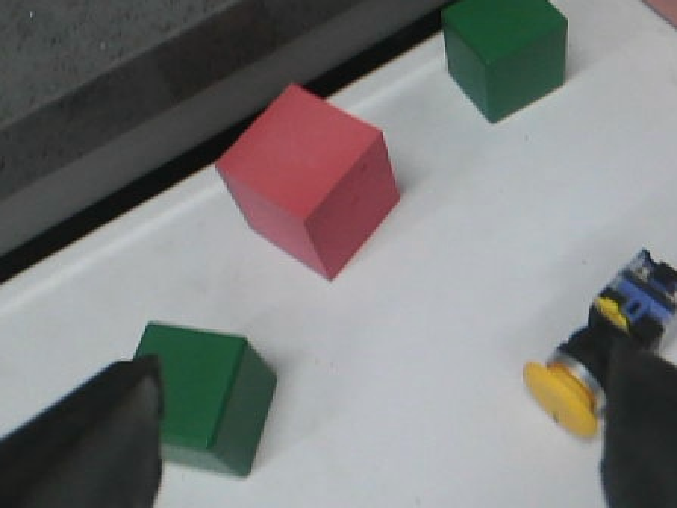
estimated depth of the point at (571, 344)	0.310 m.
farther object (the point at (49, 267) | the point at (365, 323))	The point at (49, 267).
estimated 3D distance, the point at (49, 267) to the point at (480, 322)	0.237 m.
the point at (480, 322) behind the point at (94, 472) (depth)	0.254 m.
the point at (485, 70) depth from viewpoint	0.368 m.
range to the point at (55, 34)	0.371 m.
